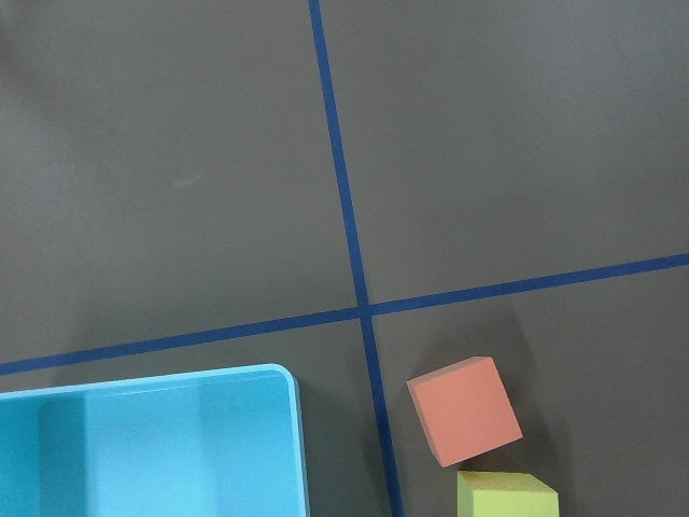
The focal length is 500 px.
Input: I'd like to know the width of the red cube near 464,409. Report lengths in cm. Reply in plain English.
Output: The real-world width of the red cube near 464,409 is close to 7cm.
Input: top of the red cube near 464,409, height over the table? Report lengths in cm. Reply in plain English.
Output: The top of the red cube near 464,409 is 6cm above the table.
